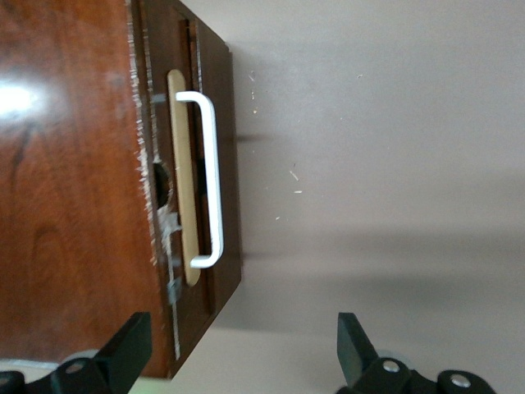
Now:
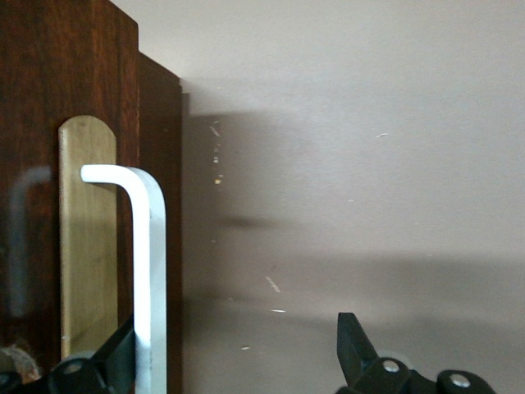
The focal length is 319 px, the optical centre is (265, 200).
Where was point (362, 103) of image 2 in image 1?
[347, 55]
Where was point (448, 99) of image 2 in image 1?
[399, 52]
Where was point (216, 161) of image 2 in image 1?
[253, 98]
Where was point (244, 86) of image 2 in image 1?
[270, 46]
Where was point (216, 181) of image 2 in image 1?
[254, 111]
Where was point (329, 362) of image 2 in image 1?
[330, 220]
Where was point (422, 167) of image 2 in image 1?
[384, 95]
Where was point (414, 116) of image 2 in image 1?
[379, 63]
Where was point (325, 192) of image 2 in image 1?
[325, 114]
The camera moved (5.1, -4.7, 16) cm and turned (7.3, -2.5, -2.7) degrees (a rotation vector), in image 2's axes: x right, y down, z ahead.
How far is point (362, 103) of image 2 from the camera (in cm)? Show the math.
In image 1: (347, 55)
Lens distortion: small
Without the rotation = (347, 55) rotated by (-7.3, 2.5, 2.7) degrees = (363, 104)
Parallax in x = 363 - 362 = 1 px, too small to triangulate
Estimated depth: about 24.5 cm
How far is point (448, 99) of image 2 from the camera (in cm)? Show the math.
In image 1: (399, 52)
Lens distortion: small
Without the rotation = (399, 52) rotated by (-7.3, 2.5, 2.7) degrees = (415, 103)
Parallax in x = 415 - 448 = -33 px
Pixels from centre = 415 - 265 = 150 px
Depth = (focal length * move right - pixels from centre * move ahead) / parallax = (319 * 5.1 - 150 * 16) / (-33) = (1626.9 - 2400) / (-33) = -773.1 / (-33) = 23.4 cm
